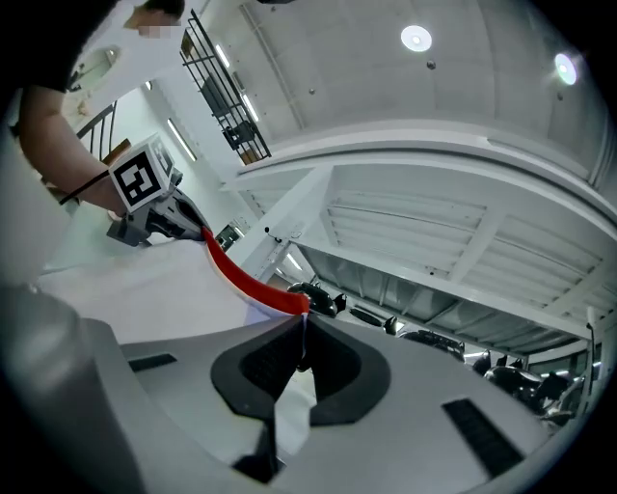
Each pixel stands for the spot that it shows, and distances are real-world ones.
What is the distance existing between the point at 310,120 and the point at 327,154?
3.779 meters

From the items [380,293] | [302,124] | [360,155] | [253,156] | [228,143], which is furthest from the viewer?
[302,124]

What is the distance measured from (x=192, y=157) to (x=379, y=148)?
379.5cm

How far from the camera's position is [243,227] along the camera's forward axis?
4919 mm

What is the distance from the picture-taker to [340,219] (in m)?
2.217

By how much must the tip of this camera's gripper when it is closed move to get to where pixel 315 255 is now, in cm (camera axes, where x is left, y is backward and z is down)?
(-4.9, -85.7, 2.5)

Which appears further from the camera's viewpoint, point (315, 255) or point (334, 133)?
point (334, 133)

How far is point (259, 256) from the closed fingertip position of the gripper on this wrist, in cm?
82.2

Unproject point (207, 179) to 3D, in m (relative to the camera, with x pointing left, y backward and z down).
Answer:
(2.760, -3.302, -1.724)

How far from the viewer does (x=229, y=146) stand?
99.45 inches

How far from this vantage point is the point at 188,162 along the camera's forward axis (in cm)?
278.8

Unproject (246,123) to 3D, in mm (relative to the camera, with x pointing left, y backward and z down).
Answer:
(1491, -2711, -2822)

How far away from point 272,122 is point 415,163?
20.369 feet

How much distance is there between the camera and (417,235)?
5.133 ft

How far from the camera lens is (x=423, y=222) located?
138.6 cm

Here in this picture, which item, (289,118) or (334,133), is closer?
(334,133)

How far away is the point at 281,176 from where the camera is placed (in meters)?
1.774

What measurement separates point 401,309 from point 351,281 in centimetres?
41.8

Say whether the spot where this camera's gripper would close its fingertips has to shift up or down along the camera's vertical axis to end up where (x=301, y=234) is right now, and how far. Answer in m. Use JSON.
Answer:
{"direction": "up", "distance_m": 0.108}

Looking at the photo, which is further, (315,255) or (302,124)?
(302,124)

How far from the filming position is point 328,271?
1098 mm

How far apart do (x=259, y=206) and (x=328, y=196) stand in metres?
2.633

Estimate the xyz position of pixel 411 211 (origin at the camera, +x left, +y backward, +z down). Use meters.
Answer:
(-1.126, -1.405, -0.351)

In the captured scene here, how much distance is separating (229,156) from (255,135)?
1.162 m

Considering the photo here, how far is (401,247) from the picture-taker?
6.153 ft

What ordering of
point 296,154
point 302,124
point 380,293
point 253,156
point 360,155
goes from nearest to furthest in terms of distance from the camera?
point 380,293, point 360,155, point 296,154, point 253,156, point 302,124

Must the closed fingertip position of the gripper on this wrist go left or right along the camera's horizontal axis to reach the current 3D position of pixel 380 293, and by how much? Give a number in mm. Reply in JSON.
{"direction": "right", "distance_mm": 474}
